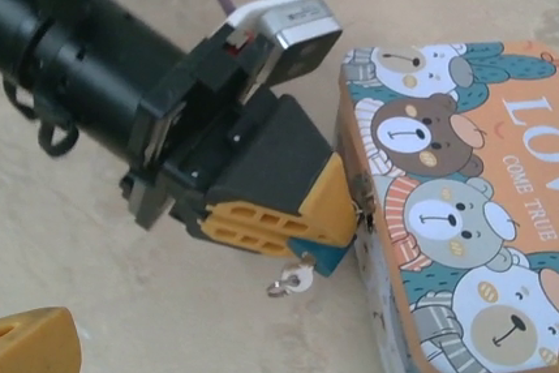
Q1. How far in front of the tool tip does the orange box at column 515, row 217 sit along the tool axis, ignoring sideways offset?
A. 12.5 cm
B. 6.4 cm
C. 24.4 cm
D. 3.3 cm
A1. A

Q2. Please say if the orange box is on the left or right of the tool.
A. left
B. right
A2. B

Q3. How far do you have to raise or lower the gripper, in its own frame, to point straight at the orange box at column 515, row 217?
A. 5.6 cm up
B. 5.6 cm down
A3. B

